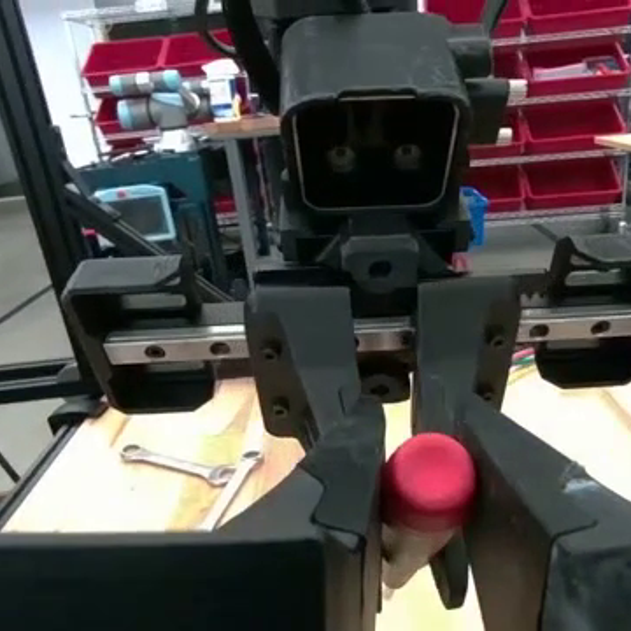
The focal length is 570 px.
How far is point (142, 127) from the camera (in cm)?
233.5
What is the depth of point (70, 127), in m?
3.993
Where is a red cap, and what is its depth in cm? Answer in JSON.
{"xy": [428, 467], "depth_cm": 8.4}
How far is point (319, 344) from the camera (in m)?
0.153
